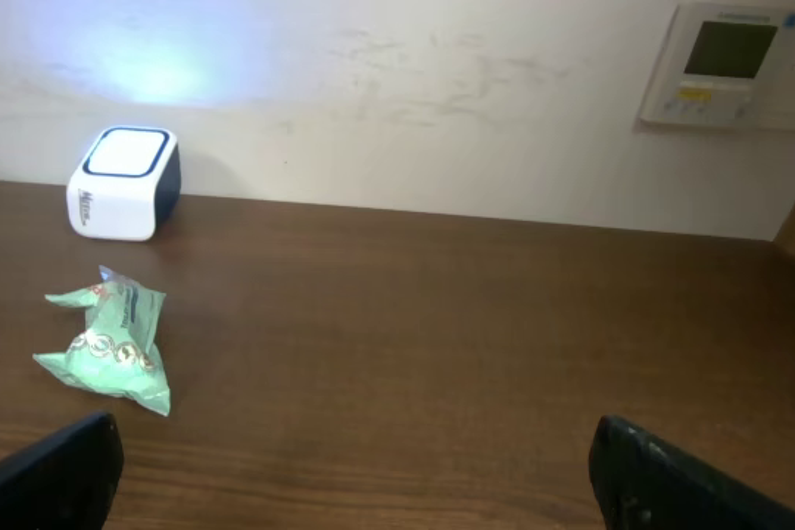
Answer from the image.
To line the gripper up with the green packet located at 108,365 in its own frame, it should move 15 cm left and 11 cm down.
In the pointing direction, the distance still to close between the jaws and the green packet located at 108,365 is 17 cm.
